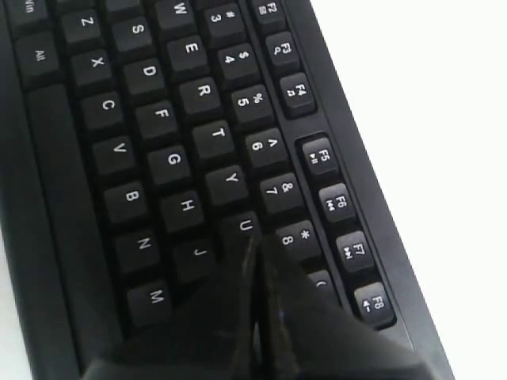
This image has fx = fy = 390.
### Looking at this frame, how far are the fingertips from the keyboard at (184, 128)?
0.07m from the fingertips.

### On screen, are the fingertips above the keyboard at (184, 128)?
No.

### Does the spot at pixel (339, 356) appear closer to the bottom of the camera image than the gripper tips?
Yes.

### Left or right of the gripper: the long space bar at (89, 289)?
Should be left.

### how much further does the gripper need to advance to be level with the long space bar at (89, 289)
0.02m.

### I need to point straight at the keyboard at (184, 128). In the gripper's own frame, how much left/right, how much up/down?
Move 0.03m to the left and 0.04m up.

